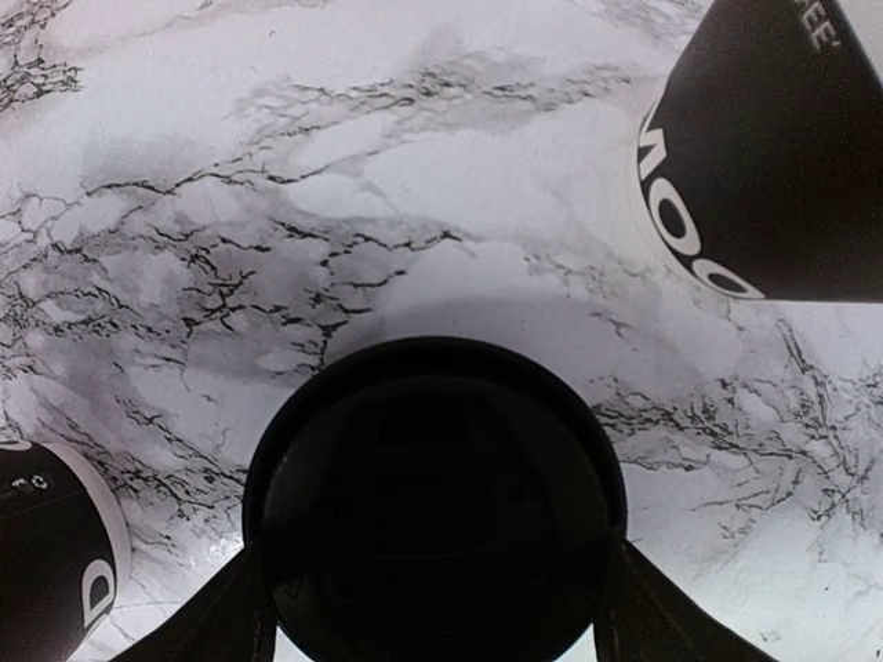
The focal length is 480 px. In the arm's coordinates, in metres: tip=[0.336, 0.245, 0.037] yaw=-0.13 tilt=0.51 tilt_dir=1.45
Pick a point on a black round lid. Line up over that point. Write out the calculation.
Black round lid: pixel (436, 495)
Where the gripper would land: (435, 568)
Error right in the picture ~ 0.001 m
Error up in the picture ~ 0.019 m
Picture right, in the arm's axes = (cos(yaw), sin(yaw)) = (cos(-0.13), sin(-0.13)) = (0.992, -0.130)
Picture up, in the arm's axes = (-sin(yaw), cos(yaw)) = (0.130, 0.992)
Move = error right * picture right + error up * picture up = 0.001 * (0.992, -0.130) + 0.019 * (0.130, 0.992) = (0.003, 0.019) m
Goal = tip + move = (0.336, 0.245) + (0.003, 0.019) = (0.339, 0.264) m
Length of the move = sqrt(0.003**2 + 0.019**2) = 0.019 m
Lined up already (within 0.02 m)? 0.019 < 0.02, so yes
